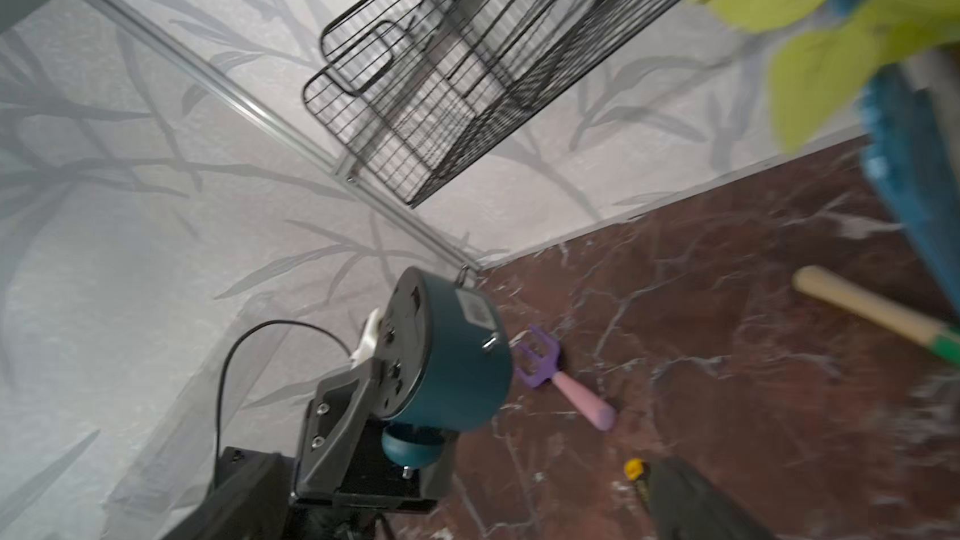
(1) Pulled directly away from the camera, would the alarm at pixel (450, 363) lead the way ahead of the purple-pink fork at pixel (569, 387)? Return JSON.
Solution: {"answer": "no"}
(2) To bring the black-and-yellow screwdriver at pixel (634, 469) and the gripper together by moving only the gripper, which way should it go in the camera view: left or right? Return JSON.
Solution: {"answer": "right"}
(3) In the camera image, which one lacks the other on its right side: the alarm at pixel (450, 363) or the black-and-yellow screwdriver at pixel (634, 469)? Return JSON.
Solution: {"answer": "the black-and-yellow screwdriver"}
(4) Suppose the wrist-camera picture is spun 180 degrees. Of the alarm at pixel (450, 363) or the black-and-yellow screwdriver at pixel (634, 469), which ends up closer to the image's top? Return JSON.
Solution: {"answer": "the black-and-yellow screwdriver"}
(5) Comparing closeness to the camera, which of these claims is a mistake: the alarm at pixel (450, 363) is nearer or the purple-pink fork at pixel (569, 387) is nearer? Return JSON.
Solution: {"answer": "the purple-pink fork is nearer"}
